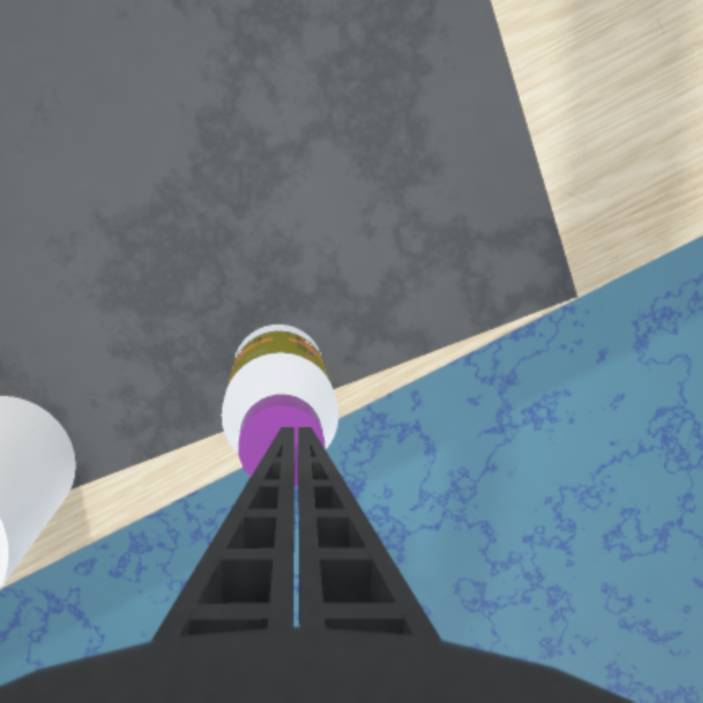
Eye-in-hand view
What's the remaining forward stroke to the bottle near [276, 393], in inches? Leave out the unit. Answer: 1.8
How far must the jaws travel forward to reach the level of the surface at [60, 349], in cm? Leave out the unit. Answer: 12.9
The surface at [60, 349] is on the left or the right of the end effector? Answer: left
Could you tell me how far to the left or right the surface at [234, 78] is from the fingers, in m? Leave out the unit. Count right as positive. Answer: -0.029
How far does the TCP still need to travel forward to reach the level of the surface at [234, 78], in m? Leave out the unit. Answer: 0.129
